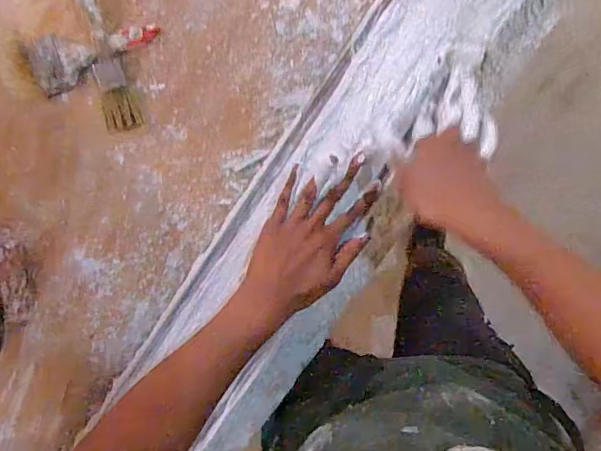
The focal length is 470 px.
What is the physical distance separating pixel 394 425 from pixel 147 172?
40.2 cm

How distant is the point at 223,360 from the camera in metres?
0.444

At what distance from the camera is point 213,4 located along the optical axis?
574 millimetres

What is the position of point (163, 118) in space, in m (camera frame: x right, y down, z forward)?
(-0.168, -0.131, 0.579)

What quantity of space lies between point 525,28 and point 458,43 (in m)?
0.118

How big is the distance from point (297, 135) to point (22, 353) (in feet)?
1.470

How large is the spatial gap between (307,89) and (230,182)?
0.484ft

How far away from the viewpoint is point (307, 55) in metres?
0.575

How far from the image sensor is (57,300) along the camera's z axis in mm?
601

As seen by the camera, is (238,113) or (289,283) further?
(238,113)

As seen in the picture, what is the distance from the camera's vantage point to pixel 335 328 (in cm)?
59.0

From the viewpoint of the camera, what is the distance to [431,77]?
51.4 cm

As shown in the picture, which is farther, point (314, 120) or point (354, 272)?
point (354, 272)

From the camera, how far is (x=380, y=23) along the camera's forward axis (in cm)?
52.0

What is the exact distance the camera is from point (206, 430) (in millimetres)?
554

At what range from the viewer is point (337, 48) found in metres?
0.573

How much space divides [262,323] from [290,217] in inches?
4.49

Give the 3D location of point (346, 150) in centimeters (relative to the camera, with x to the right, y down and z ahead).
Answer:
(5.1, -8.2, 52.0)

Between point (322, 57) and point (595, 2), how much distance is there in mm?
1275

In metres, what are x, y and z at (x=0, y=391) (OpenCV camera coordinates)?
(-0.387, 0.213, 0.594)

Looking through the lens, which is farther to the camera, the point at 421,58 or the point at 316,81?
the point at 316,81
